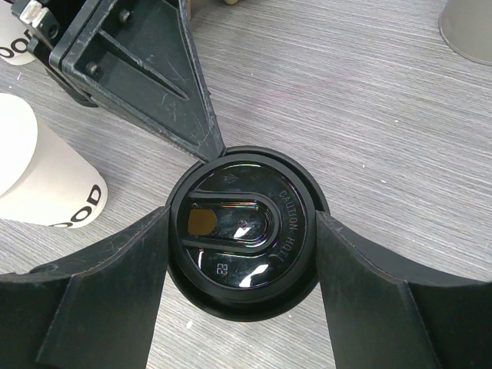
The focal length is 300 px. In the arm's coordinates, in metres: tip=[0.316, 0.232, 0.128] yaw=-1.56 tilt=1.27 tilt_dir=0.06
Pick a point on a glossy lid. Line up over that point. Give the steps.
Glossy lid: pixel (242, 231)
Going straight down, the gripper lands at: (241, 220)
Error right in the picture ≈ 0.002 m
Error up in the picture ≈ -0.007 m
Picture right, in the arm's axes = (cos(yaw), sin(yaw)) = (cos(-1.56), sin(-1.56)) = (0.011, -1.000)
Picture up, in the arm's axes = (-sin(yaw), cos(yaw)) = (1.000, 0.011)
Move = error right × picture right + error up × picture up = 0.002 × (0.011, -1.000) + (-0.007) × (1.000, 0.011) = (-0.007, -0.002) m
Target = tip + move = (0.316, 0.232) + (-0.007, -0.002) = (0.309, 0.230) m
Length of the move = √((-0.007)² + (-0.002)²) = 0.007 m
Lined up before the move (within 0.02 m)? 0.007 < 0.02, so yes
